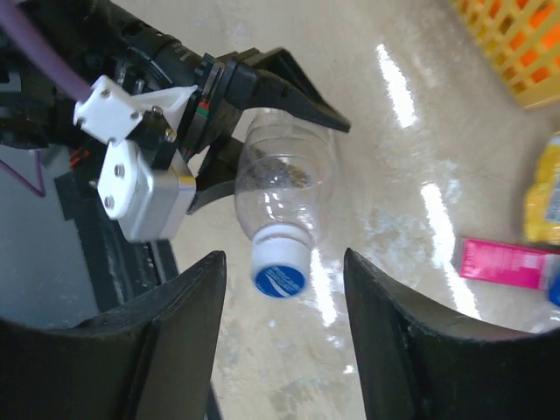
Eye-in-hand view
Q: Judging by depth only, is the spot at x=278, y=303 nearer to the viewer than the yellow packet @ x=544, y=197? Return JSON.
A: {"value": false}
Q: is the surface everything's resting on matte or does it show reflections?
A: It's shiny, with bright streaks of light reflecting off it.
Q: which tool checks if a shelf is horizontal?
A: a spirit level
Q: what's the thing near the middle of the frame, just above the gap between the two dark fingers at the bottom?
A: It's a clear plastic bottle with its cap pointing toward the bottom of the picture.
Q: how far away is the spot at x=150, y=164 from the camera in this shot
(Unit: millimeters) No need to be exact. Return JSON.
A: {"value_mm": 149}
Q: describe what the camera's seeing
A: A black robotic gripper with a white module on it is around a clear bottle on a pale shiny surface, with a yellow-orange basket-like item and some colorful items on the right and two dark fingers at the bottom edge.
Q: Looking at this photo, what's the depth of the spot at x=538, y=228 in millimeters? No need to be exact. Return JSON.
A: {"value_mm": 304}
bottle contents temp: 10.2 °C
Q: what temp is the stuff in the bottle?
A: It's at 10.2 °C.
